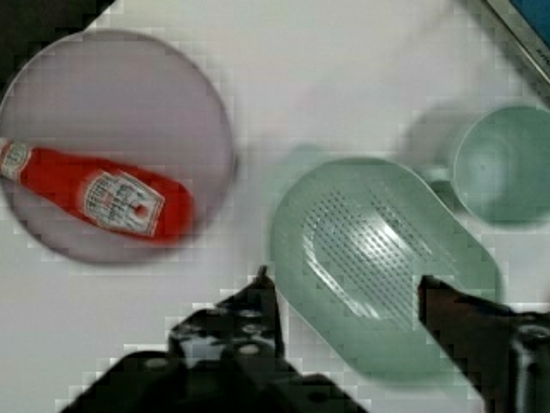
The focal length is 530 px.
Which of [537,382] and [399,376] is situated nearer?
[537,382]

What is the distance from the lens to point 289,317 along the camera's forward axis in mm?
592

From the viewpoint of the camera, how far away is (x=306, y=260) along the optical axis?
563 millimetres

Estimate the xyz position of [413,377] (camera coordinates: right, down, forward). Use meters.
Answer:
(0.141, 0.174, 0.552)

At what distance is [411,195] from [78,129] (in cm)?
35.6

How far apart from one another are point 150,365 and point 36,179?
0.46 metres

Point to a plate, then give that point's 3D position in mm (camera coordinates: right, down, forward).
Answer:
(116,85), at (-169, -129, 555)

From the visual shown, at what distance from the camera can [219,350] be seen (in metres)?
0.11

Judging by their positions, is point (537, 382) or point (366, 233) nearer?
point (537, 382)

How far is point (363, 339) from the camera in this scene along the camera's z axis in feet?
1.84

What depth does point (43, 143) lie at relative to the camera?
0.55 m

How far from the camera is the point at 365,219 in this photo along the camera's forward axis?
0.57 m

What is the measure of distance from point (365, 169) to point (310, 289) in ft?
0.45

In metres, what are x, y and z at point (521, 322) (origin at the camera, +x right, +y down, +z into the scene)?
(0.060, 0.028, 0.132)

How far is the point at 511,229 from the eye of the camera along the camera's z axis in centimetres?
56.6

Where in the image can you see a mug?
(518, 162)

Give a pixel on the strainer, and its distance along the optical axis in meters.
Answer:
(382, 265), 0.568 meters

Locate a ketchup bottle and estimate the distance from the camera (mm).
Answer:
(95, 195), 494 mm

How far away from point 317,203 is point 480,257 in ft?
0.58

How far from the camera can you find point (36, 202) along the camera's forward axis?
1.790 feet
